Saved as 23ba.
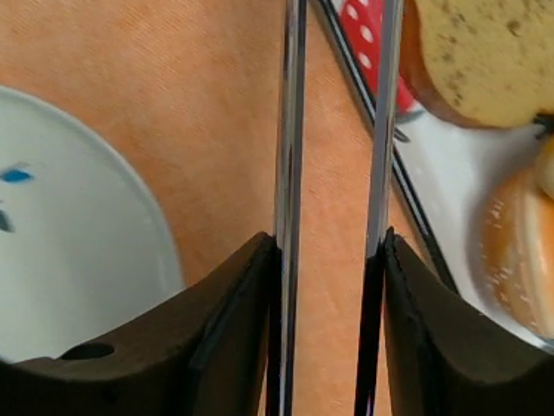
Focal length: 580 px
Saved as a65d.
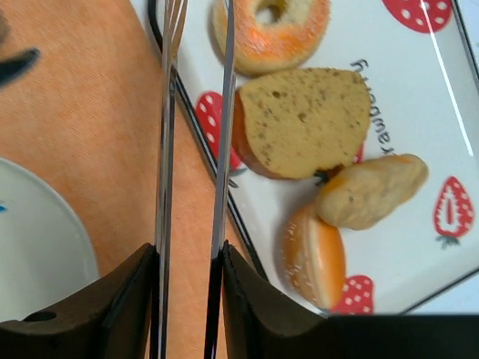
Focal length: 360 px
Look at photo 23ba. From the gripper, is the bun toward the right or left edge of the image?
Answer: Right.
